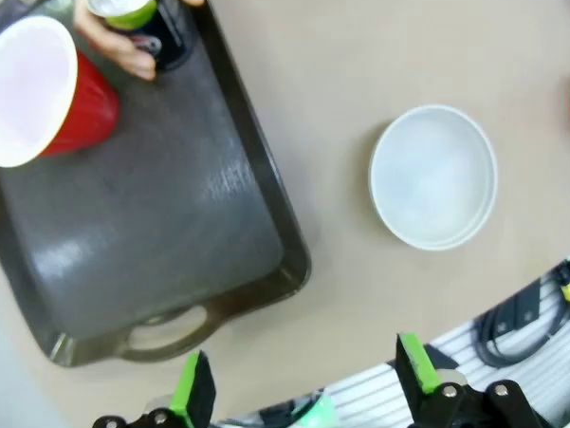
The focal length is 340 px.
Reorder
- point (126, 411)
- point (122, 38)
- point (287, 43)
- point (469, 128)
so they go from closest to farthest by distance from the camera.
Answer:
point (122, 38), point (469, 128), point (287, 43), point (126, 411)

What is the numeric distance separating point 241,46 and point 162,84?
0.246 feet

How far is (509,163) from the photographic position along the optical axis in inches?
11.74

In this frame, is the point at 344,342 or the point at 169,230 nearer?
the point at 169,230

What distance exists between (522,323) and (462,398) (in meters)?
0.537

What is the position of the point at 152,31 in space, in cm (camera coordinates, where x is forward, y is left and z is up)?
(18.7, 8.4, 11.6)

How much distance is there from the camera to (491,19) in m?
0.279

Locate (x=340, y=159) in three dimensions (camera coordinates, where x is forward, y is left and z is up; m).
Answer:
(0.288, -0.047, 0.046)

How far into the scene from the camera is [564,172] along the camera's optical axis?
304mm

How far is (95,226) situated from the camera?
0.902 ft

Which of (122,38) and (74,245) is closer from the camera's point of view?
(122,38)

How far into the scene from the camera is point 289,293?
0.270 meters

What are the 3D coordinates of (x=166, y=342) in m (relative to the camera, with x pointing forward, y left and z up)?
(0.287, 0.108, -0.117)

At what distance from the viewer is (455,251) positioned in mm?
305

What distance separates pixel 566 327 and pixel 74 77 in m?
0.813

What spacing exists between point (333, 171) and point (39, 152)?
0.732 ft

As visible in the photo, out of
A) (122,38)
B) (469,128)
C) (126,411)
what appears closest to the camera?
(122,38)

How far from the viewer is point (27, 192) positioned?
0.874ft

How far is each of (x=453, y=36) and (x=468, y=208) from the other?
0.170 meters

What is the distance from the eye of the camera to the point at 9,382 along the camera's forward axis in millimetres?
292

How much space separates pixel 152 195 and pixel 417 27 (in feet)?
0.946

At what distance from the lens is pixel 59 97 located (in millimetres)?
164

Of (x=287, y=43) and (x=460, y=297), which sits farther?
(x=460, y=297)
